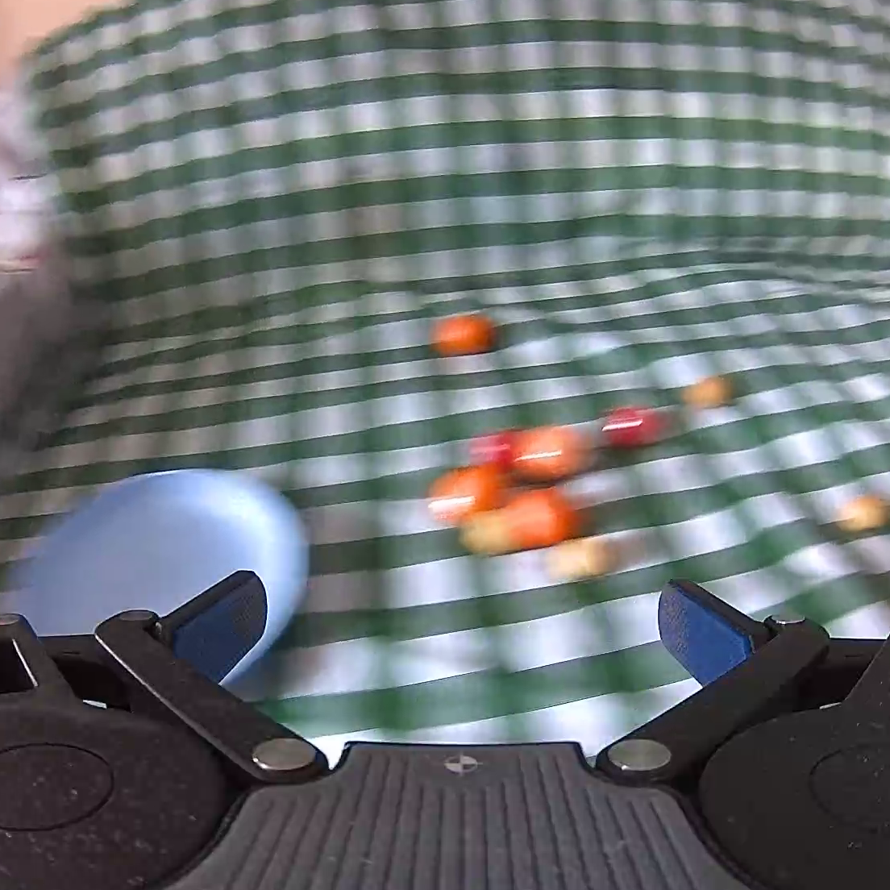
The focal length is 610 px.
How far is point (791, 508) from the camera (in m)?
0.397
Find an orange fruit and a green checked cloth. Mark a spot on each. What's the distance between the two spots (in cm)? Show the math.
Orange fruit: pixel (459, 335), depth ≈ 58.2 cm
Green checked cloth: pixel (682, 161), depth ≈ 60.9 cm
Difference across the image ≈ 33.5 cm
Depth difference = 60.9 − 58.2 = 2.7 cm
Distance = √(difference across the image² + depth difference²) = √(33.5² + 2.7²) = 33.6 cm
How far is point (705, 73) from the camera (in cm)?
56.9
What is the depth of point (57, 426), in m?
0.472
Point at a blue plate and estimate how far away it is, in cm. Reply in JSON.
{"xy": [154, 539], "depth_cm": 36.0}
